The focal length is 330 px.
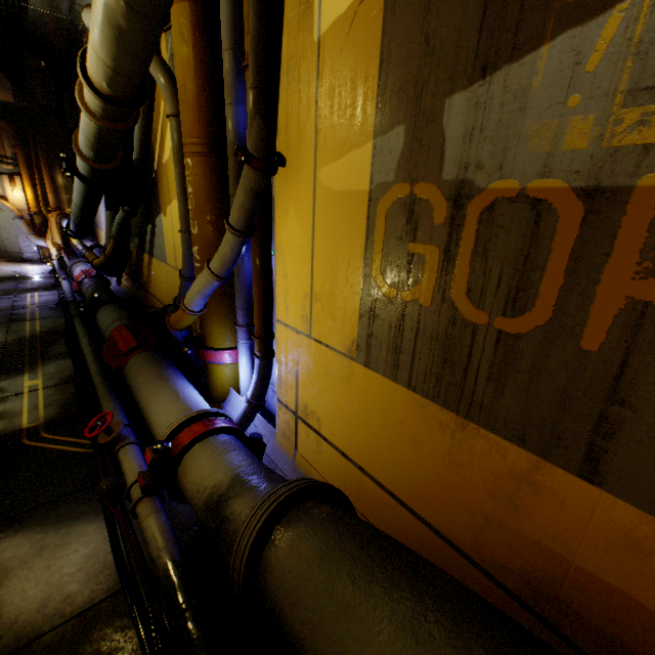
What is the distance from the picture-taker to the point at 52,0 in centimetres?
705

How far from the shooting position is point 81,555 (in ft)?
10.3

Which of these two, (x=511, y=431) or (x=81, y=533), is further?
(x=81, y=533)

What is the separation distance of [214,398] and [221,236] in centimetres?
262

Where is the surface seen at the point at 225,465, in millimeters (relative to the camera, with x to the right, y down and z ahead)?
(-961, 1299, 3090)

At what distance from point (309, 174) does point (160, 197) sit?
15.9 ft

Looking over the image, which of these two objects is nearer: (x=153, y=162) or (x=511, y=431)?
(x=511, y=431)

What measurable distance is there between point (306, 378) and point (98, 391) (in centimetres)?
393

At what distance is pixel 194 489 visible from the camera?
3.08 m

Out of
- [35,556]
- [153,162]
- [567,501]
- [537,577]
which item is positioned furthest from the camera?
[153,162]

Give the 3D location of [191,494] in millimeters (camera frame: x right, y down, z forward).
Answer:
(-1289, 1591, 3113)

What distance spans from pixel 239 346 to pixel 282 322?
56.8 inches

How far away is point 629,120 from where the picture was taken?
1320 millimetres

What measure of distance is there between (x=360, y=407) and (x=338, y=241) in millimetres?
1475

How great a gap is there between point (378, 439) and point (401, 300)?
49.8 inches

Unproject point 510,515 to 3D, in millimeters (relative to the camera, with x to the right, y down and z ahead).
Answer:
(1134, 1166, 2033)

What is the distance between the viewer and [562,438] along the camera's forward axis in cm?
173

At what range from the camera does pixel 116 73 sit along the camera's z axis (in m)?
3.16

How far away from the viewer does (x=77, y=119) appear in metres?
12.8

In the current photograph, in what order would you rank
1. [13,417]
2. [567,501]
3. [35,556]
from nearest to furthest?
[567,501] < [35,556] < [13,417]

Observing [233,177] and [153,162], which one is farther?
[153,162]

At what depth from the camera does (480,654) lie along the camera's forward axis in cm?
123

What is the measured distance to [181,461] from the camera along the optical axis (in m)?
3.45
